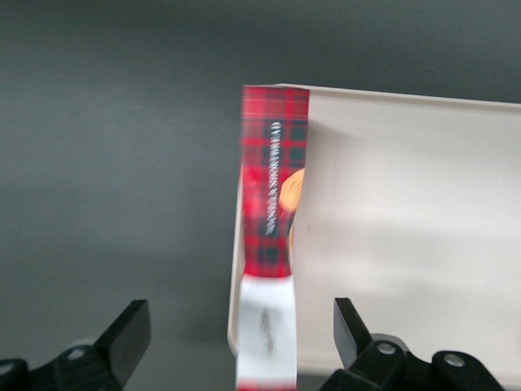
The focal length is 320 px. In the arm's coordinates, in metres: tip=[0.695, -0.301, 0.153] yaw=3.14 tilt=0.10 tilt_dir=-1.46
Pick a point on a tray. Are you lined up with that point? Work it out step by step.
Tray: at (408, 219)
Going straight down, the gripper lands at: (244, 277)
Error right in the image ≈ 0.150 m
Error up in the image ≈ 0.023 m
Image right, in the arm's axes = (cos(yaw), sin(yaw)) = (cos(3.14), sin(3.14)) = (-1.000, 0.002)
Image up, in the arm's axes = (-sin(yaw), cos(yaw)) = (-0.002, -1.000)
Move = error right × image right + error up × image up = 0.150 × (-1.000, 0.002) + 0.023 × (-0.002, -1.000) = (-0.150, -0.023) m
Goal = tip + move = (0.695, -0.301) + (-0.150, -0.023) = (0.545, -0.324) m
Length of the move = √((-0.150)² + (-0.023)²) = 0.152 m
Lined up (within 0.02 m)? 0.152 ≥ 0.02, so no
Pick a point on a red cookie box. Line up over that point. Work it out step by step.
Red cookie box: at (273, 213)
Going straight down, the gripper lands at: (244, 277)
Error right in the image ≈ 0.019 m
Error up in the image ≈ 0.042 m
Image right, in the arm's axes = (cos(yaw), sin(yaw)) = (cos(3.14), sin(3.14)) = (-1.000, 0.002)
Image up, in the arm's axes = (-sin(yaw), cos(yaw)) = (-0.002, -1.000)
Move = error right × image right + error up × image up = 0.019 × (-1.000, 0.002) + 0.042 × (-0.002, -1.000) = (-0.019, -0.042) m
Goal = tip + move = (0.695, -0.301) + (-0.019, -0.042) = (0.676, -0.343) m
Length of the move = √((-0.019)² + (-0.042)²) = 0.046 m
Lined up before the move (within 0.02 m)? 0.046 ≥ 0.02, so no
